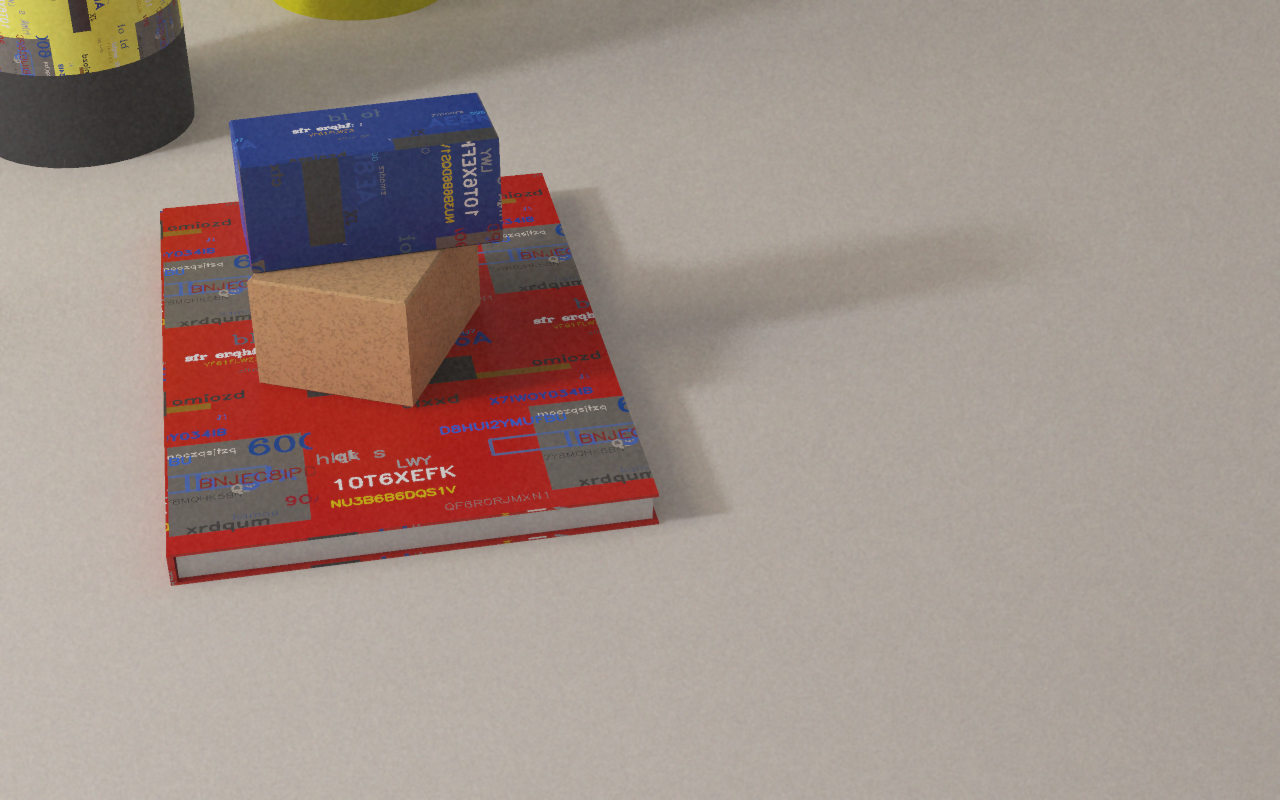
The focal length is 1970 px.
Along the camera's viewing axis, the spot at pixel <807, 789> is 50.2 cm out.
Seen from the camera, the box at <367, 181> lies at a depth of 60.8 cm.
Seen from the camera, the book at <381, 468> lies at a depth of 59.7 cm.
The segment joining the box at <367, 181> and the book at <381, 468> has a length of 8.9 cm.
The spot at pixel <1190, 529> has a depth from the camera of 59.2 cm.
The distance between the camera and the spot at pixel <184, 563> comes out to 56.7 cm.
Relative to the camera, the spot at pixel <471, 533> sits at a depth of 58.3 cm.
